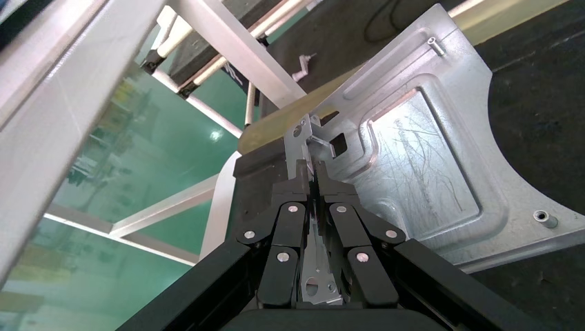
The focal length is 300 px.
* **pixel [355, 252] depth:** 9.6 cm.
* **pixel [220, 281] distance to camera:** 8.8 cm.
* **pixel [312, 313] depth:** 7.0 cm.
